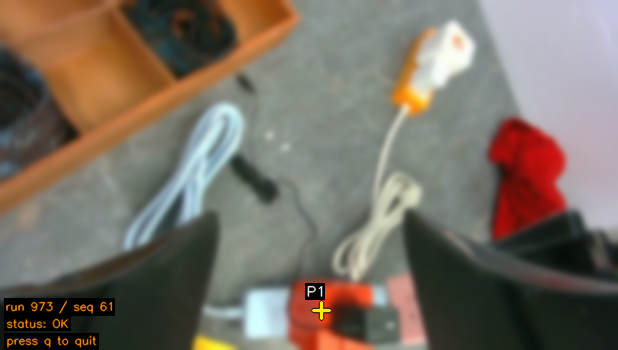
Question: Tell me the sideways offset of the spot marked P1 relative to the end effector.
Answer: 0.8 centimeters right

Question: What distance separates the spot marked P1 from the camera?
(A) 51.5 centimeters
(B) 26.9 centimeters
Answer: B

